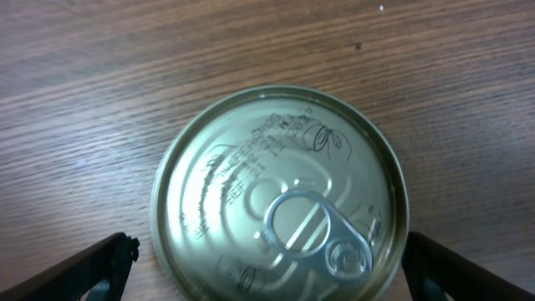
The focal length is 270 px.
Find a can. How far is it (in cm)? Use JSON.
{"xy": [279, 222], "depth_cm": 8.5}
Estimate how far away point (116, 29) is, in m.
0.119
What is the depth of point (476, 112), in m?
0.120
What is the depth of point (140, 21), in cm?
11.9
